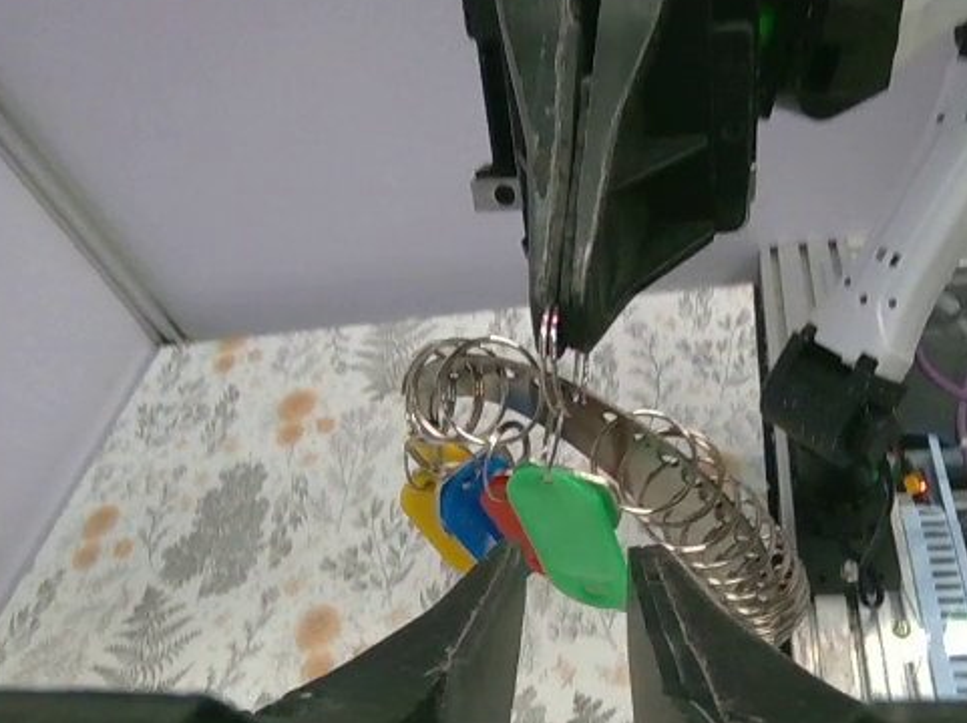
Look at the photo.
| distance from camera to the green tag at [569, 513] | 16 centimeters |
